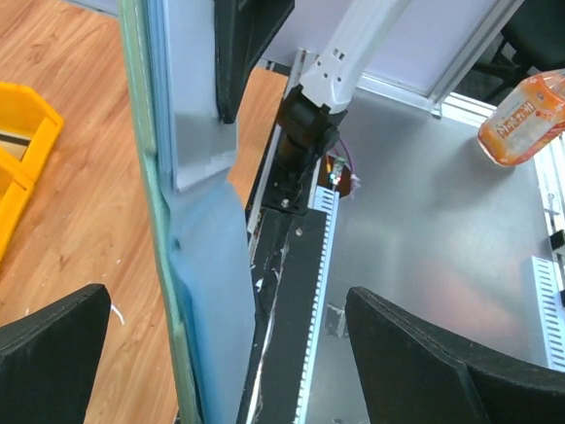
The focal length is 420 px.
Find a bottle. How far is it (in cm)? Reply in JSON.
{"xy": [539, 111], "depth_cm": 68.3}
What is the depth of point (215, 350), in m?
0.121
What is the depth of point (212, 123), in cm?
13.6
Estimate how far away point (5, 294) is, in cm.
50.8
